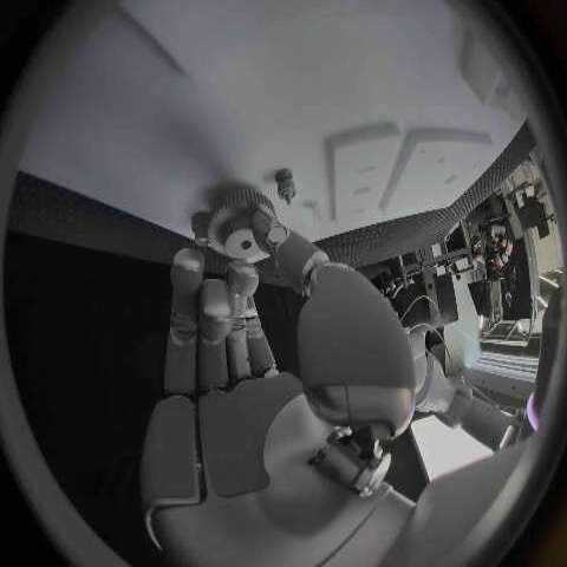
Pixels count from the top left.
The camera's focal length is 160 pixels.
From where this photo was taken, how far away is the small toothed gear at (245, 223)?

118 mm

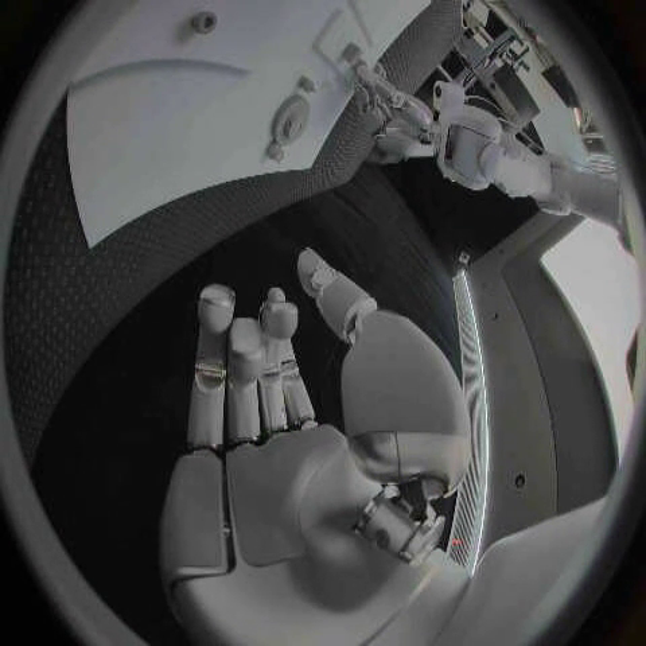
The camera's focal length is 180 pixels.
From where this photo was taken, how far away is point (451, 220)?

2291 mm

